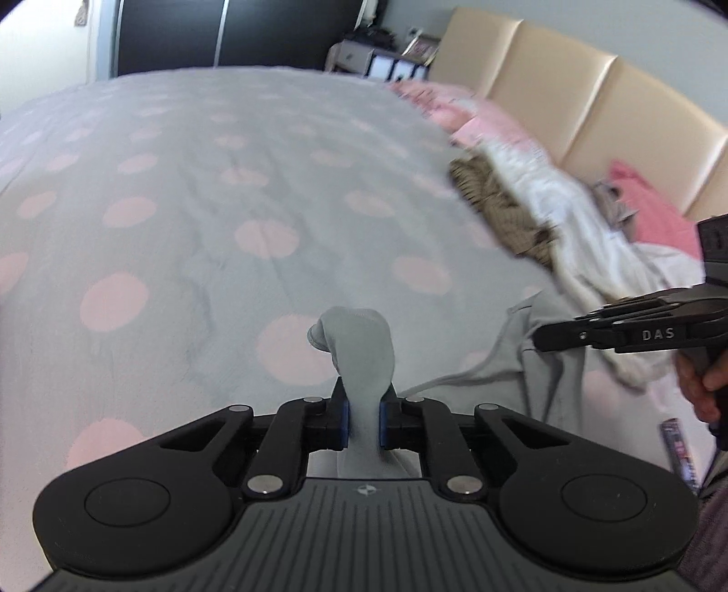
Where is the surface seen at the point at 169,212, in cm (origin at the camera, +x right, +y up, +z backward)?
(-24.1, 11.3, -35.7)

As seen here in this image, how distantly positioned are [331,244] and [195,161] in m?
0.282

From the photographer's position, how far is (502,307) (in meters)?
0.402

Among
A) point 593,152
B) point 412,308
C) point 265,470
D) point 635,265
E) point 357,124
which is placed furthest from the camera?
point 593,152

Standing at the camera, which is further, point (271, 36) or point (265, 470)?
point (271, 36)

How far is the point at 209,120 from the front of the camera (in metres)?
0.586

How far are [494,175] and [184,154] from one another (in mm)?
539

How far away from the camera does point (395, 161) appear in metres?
0.629

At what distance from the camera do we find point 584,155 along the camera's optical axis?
90.3 cm

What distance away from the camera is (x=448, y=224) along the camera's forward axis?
0.505 meters

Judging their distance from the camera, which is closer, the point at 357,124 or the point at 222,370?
the point at 222,370

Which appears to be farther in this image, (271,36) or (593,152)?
(271,36)

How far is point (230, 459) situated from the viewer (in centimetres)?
7.2

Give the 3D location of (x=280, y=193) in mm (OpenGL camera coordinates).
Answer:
(-119, 154, -444)

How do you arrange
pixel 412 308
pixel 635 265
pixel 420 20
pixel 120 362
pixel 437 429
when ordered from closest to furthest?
pixel 437 429 → pixel 120 362 → pixel 412 308 → pixel 635 265 → pixel 420 20

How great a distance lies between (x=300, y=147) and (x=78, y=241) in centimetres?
41.5

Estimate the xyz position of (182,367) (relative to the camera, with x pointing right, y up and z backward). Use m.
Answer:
(-0.145, -0.049, -0.237)

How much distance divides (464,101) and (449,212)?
832mm

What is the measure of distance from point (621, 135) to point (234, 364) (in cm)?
120.5

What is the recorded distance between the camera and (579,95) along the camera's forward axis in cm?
84.3

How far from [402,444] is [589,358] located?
1.329 feet

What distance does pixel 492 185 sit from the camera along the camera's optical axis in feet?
1.807

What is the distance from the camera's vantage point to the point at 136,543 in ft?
0.116
